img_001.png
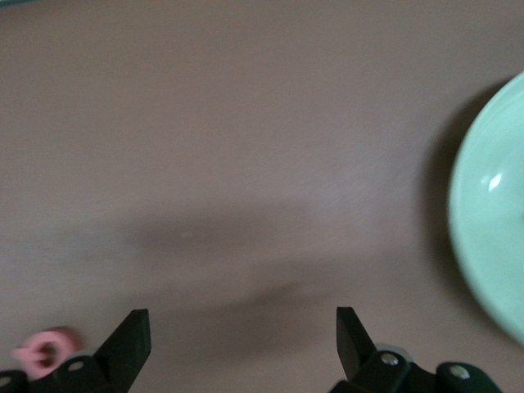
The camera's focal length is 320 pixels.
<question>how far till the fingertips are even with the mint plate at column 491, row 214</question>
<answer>5.4 centimeters</answer>
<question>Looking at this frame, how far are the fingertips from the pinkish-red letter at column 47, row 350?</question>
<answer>16.4 centimeters</answer>
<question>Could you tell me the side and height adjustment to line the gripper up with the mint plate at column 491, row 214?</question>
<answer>right 16.7 centimeters, up 4.3 centimeters</answer>
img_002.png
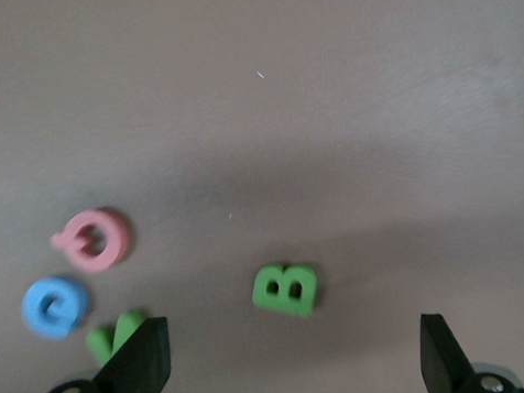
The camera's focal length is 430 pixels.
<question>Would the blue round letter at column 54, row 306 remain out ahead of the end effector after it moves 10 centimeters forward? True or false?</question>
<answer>false</answer>
